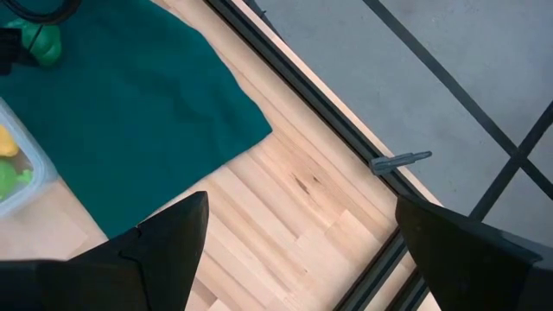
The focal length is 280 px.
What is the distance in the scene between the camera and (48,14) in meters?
0.318

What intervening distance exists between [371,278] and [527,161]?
170.1cm

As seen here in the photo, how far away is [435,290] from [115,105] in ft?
1.159

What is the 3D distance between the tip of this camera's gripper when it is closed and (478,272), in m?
0.057

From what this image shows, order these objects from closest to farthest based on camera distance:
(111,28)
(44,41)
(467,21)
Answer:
(44,41), (111,28), (467,21)

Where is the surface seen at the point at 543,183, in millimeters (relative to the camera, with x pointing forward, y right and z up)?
(1504, 1456, -141)

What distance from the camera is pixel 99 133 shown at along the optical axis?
0.322m

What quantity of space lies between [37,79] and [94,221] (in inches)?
6.82

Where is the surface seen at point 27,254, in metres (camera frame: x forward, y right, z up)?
(0.295, -0.260, -0.102)

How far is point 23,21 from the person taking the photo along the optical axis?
0.293 metres

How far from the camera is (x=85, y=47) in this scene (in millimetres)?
329

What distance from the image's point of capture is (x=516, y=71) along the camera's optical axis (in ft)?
5.148

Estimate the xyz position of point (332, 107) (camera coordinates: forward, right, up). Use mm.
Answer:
(368, 76, 65)

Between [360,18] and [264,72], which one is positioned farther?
[360,18]

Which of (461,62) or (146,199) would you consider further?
(461,62)

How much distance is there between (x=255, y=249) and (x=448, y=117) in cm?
146.6

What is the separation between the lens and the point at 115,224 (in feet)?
1.023

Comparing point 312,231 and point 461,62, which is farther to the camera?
point 461,62

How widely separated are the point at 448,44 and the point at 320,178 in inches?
61.56

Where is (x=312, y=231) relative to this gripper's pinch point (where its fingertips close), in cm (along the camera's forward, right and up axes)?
(24.9, 3.8, -7.5)

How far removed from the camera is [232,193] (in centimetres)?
34.5

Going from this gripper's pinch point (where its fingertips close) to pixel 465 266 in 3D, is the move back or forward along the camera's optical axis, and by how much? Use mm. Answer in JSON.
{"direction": "back", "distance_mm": 34}

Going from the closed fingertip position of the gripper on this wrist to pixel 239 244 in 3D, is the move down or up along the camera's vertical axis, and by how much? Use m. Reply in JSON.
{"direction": "down", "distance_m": 0.087}

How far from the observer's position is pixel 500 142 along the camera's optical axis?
1.481 metres

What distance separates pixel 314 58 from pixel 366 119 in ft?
1.267

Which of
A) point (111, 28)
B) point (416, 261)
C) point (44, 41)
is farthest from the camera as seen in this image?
point (111, 28)

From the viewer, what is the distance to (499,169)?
1.456 meters
